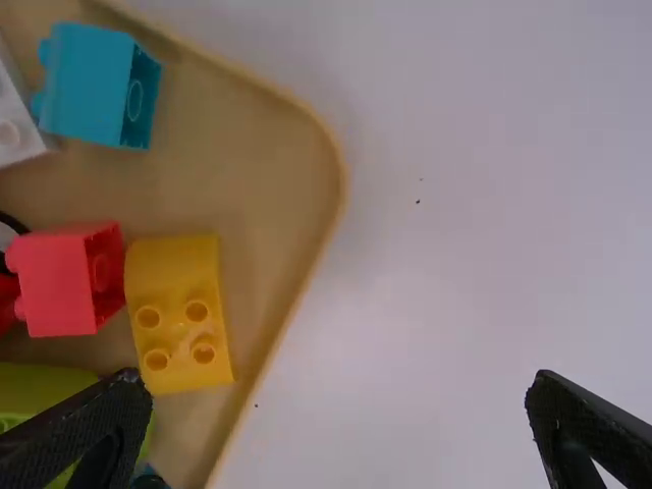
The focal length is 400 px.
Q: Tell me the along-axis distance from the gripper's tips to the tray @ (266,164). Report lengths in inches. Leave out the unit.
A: 3.3
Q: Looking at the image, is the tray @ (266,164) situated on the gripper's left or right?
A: left
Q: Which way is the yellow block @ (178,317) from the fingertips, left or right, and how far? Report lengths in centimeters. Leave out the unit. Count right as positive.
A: -5.6
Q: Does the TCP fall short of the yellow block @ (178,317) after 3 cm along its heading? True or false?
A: True
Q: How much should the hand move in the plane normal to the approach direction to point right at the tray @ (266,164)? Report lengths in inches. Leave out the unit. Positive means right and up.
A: [-1.1, 1.3]
